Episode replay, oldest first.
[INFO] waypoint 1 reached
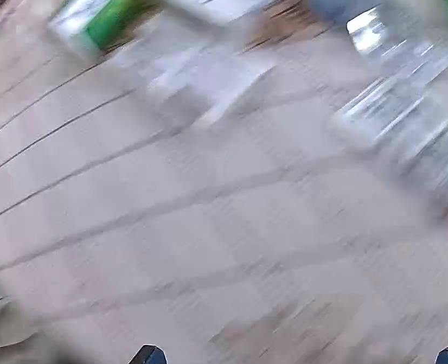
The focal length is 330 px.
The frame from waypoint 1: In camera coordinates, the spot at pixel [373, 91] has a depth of 21.8 cm.
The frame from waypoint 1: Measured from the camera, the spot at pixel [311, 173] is 21.1 cm away.
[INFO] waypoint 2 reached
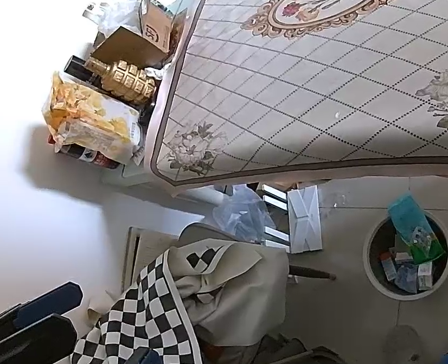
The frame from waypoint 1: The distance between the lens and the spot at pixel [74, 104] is 29.7 cm.
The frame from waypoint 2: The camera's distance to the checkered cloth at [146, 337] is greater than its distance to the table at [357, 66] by 27.6 cm.
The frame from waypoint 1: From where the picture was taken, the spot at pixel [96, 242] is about 24.3 cm away.
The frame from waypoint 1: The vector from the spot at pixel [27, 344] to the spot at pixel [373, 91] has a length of 72.9 cm.
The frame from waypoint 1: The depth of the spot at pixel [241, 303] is 19.8 cm.
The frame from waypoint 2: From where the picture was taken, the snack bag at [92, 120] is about 74.1 cm away.
